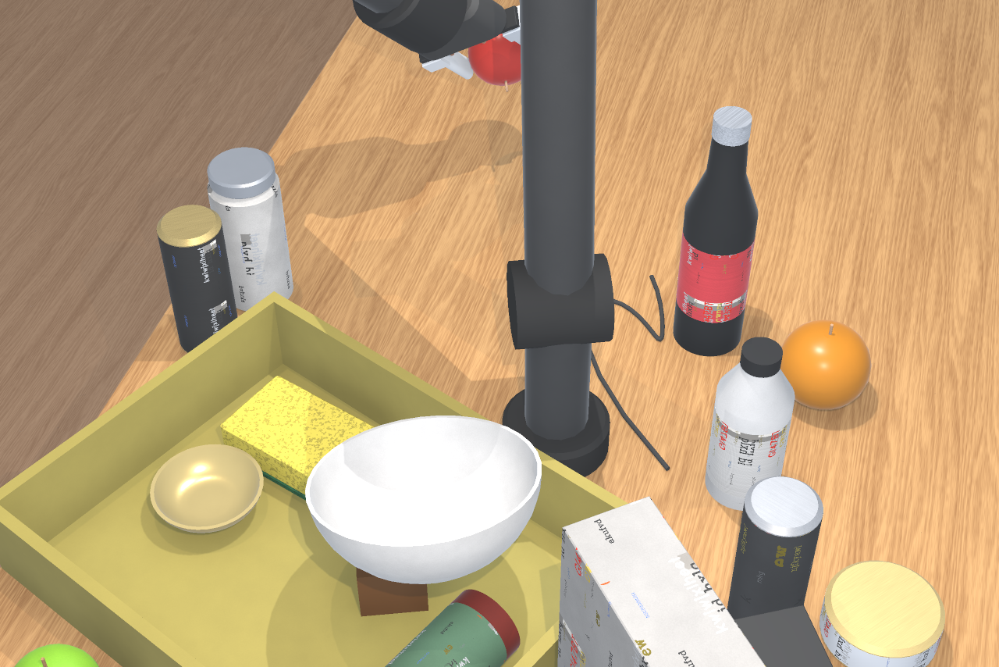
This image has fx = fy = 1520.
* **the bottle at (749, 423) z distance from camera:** 1.13 m
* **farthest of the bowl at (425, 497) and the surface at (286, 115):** the surface at (286, 115)
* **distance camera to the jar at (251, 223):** 1.29 m
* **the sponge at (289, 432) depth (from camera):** 1.20 m
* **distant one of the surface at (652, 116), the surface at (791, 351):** the surface at (652, 116)
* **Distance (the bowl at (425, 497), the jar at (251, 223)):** 0.31 m
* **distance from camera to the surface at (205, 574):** 1.15 m
